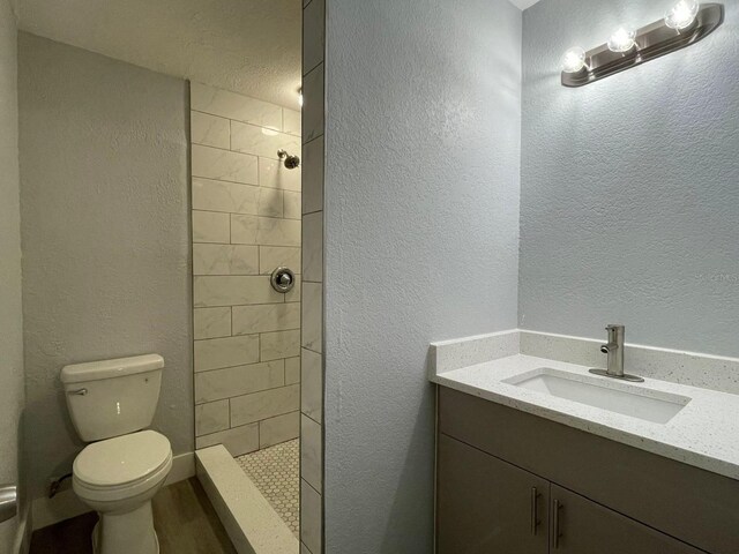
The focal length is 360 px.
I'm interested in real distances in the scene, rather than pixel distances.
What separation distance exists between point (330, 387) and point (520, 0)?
187cm

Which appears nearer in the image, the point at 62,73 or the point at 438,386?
the point at 438,386

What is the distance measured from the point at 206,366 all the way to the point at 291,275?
0.77 meters

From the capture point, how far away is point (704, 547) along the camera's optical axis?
0.76 metres

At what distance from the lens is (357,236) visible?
1129mm

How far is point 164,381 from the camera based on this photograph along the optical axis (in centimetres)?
202

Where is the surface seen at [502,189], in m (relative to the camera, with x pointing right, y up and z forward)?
(0.60, 0.39, 1.61)

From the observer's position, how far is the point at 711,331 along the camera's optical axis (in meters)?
1.18

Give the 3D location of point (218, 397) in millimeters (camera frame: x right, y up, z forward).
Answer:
(-927, -742, 2199)

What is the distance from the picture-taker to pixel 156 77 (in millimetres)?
1955

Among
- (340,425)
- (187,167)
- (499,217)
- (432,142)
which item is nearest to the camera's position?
(340,425)

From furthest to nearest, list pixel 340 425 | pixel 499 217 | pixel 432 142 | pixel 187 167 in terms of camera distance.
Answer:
1. pixel 187 167
2. pixel 499 217
3. pixel 432 142
4. pixel 340 425

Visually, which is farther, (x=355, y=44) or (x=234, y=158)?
(x=234, y=158)

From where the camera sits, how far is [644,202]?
1.31 m

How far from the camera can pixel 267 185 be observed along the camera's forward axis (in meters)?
2.34

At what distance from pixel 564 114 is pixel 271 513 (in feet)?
7.21

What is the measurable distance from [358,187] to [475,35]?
0.92 meters

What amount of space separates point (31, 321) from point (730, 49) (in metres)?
2.91

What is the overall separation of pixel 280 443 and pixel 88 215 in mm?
1792

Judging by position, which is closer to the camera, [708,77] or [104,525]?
[708,77]

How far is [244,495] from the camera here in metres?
1.76

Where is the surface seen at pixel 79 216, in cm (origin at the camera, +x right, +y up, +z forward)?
(-142, 30, 175)

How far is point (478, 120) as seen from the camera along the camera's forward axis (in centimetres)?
148
